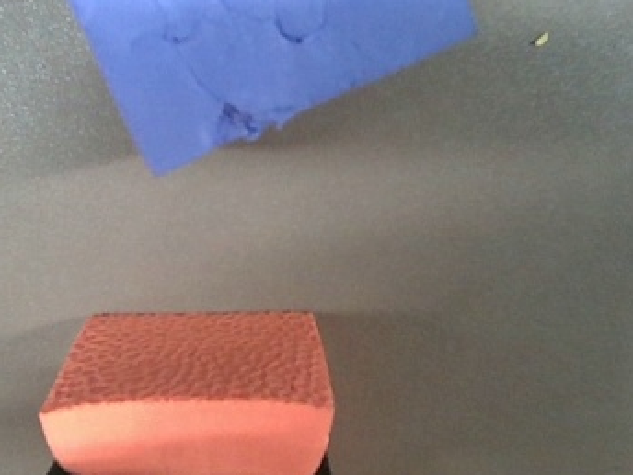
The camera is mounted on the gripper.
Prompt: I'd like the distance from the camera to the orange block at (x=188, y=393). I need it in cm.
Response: ~13.5 centimeters

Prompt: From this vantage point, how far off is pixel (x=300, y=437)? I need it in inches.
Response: ~5.3 inches

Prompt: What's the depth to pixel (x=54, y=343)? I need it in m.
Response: ~0.186 meters

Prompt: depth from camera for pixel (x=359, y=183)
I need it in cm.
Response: ~18.6 centimeters

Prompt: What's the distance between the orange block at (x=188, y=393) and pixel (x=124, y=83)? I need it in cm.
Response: ~6.0 centimeters

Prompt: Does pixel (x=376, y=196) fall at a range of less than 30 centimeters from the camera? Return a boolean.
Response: true

